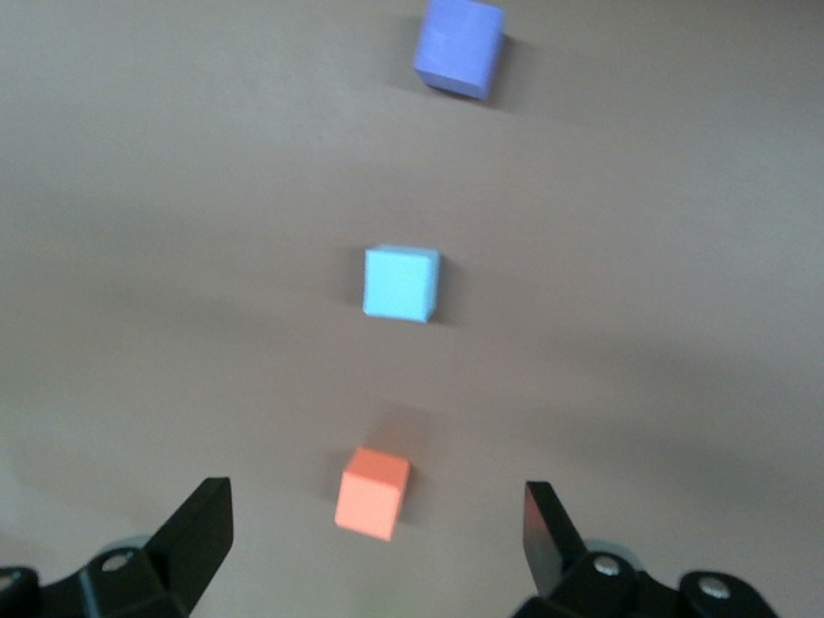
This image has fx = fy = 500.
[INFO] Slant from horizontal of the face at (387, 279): 1 degree
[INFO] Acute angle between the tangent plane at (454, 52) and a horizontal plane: 3 degrees
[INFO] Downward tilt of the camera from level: 74 degrees
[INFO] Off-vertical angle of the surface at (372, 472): 1 degree
